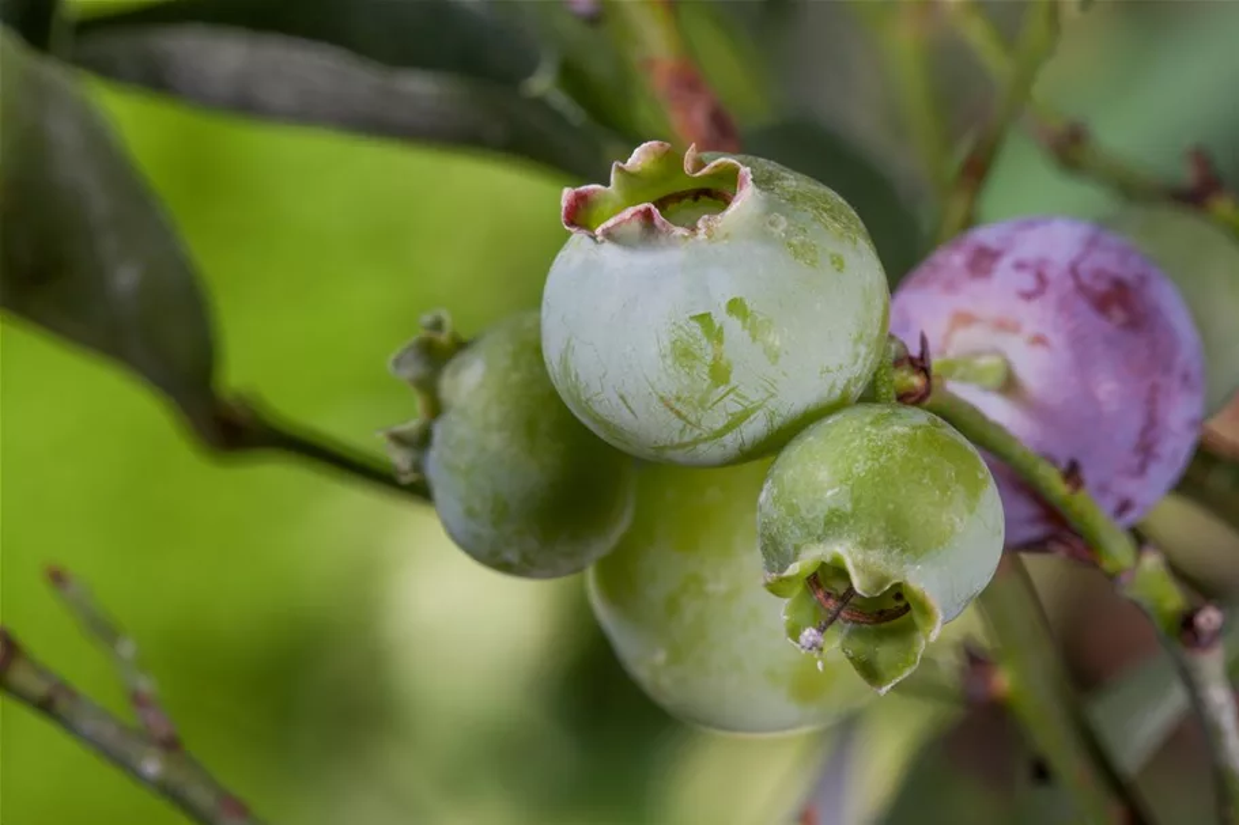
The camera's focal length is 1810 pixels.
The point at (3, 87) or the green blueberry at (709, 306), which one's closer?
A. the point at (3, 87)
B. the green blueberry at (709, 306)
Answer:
B
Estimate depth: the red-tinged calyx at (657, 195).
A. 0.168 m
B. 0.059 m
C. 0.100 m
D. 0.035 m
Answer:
B
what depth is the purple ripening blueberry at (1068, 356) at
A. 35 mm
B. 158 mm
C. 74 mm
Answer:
C
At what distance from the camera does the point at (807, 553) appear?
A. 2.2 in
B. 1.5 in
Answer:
A
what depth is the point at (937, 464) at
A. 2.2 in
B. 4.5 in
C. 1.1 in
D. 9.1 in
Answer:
A
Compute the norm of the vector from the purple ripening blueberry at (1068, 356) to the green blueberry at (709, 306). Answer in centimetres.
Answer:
2.4 cm.
